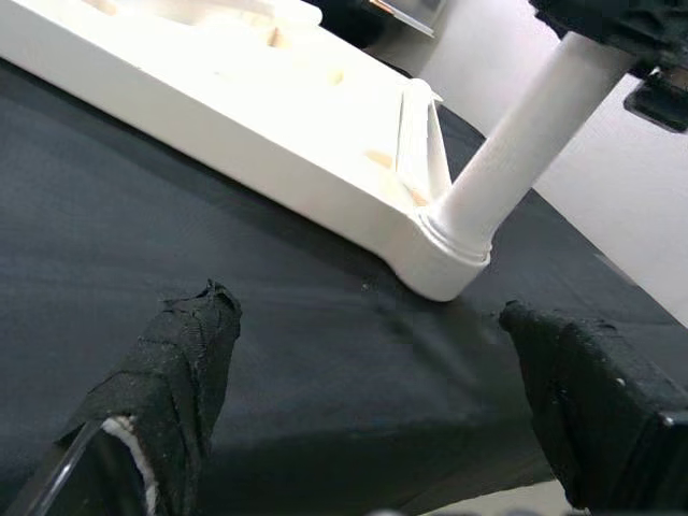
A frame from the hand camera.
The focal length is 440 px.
1. depth of the point at column 53, row 239
Reply in plain English.
The point at column 53, row 239 appears at a camera distance of 183 millimetres.
2. the point at column 346, row 226 or the point at column 376, row 418 nearer to camera
Reply in plain English.
Looking at the point at column 346, row 226 and the point at column 376, row 418, the camera sits closer to the point at column 376, row 418.
3. Estimate how far the point at column 53, row 239 lies from the point at column 346, row 226 in the physical scene. Reply in plain English.
A straight line from the point at column 346, row 226 to the point at column 53, row 239 would be 163 millimetres long.
